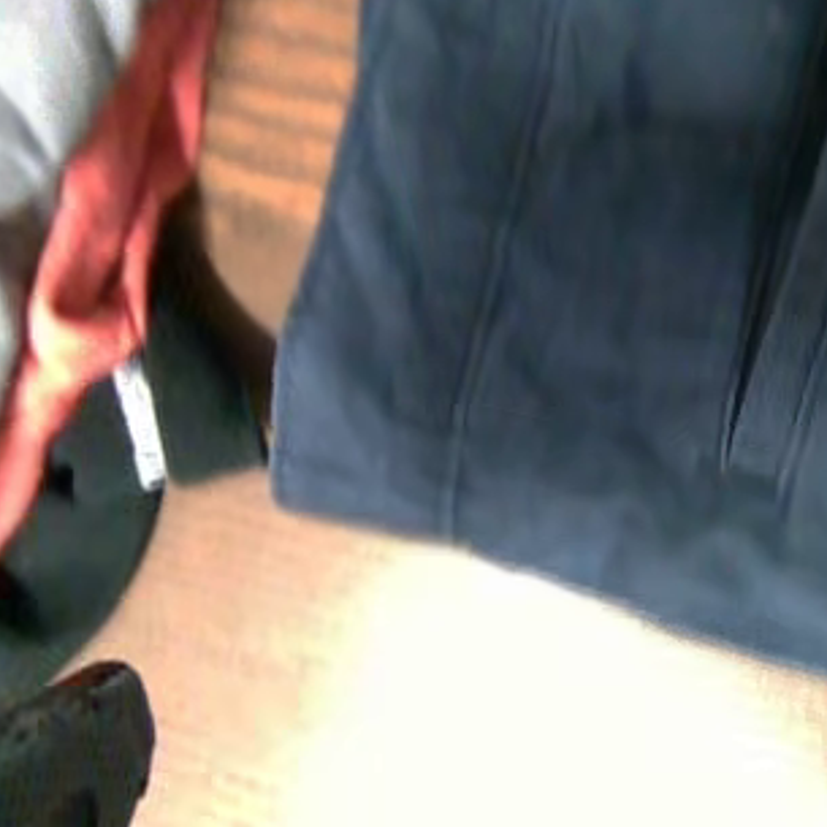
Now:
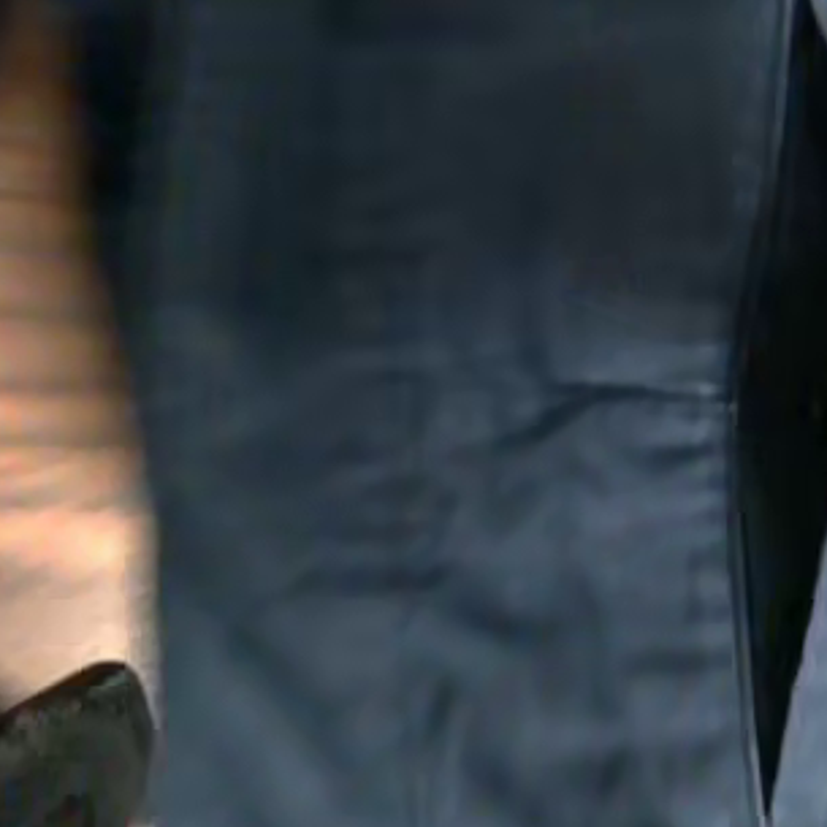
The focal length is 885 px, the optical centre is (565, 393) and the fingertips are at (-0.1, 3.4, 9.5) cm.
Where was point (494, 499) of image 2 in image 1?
[576, 168]
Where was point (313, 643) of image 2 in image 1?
[427, 245]
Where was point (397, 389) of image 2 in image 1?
[532, 82]
